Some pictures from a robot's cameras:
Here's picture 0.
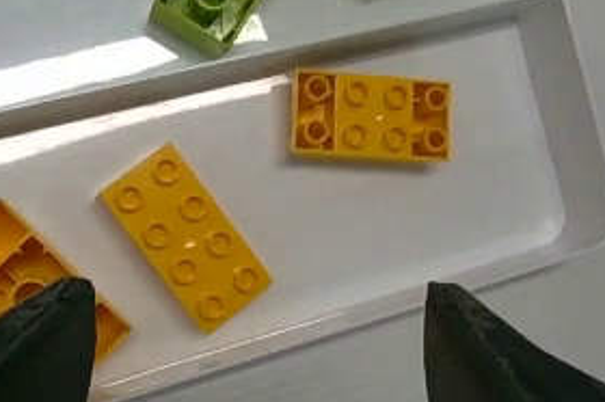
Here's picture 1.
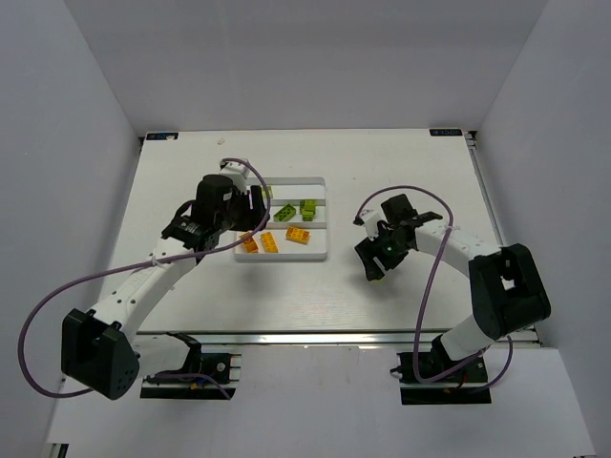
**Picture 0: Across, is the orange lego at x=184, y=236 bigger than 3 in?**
No

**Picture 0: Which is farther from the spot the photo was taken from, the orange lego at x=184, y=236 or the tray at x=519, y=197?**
The tray

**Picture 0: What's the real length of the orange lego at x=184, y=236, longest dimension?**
2.5 in

